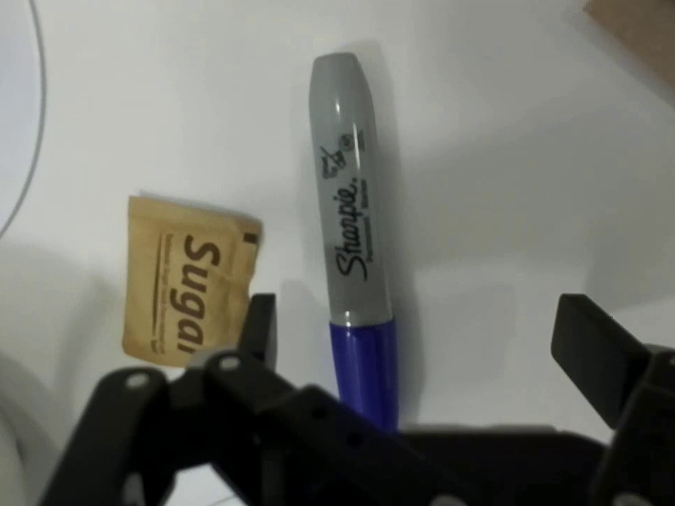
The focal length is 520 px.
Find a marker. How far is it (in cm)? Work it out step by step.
Position in the image: (342, 114)
Endpoints: (324, 246), (380, 240)
Size in the image = √((380 − 324)² + (246 − 240)²) = 56 px
Physical size ≈ 1.7 cm
Depth = focal length × physical size ÷ size in the image = 520 × 1.7 ÷ 56 = 15.8 cm
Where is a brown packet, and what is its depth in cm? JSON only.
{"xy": [192, 244], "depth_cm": 17.6}
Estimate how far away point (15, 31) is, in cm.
16.8
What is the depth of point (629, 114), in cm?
15.5
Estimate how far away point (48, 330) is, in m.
0.20
